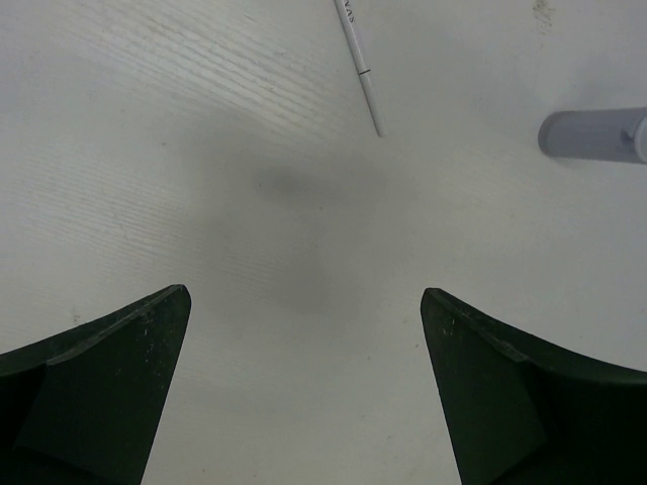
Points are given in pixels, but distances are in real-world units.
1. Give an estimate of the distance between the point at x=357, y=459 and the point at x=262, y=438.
3.4 inches.
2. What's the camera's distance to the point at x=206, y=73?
8.7 inches.
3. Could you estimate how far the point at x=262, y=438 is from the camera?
12.0 inches.
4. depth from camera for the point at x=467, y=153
10.6 inches.
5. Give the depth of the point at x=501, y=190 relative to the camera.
11.1 inches.
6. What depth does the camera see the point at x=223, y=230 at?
9.9 inches.
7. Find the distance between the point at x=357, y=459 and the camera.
13.1 inches.
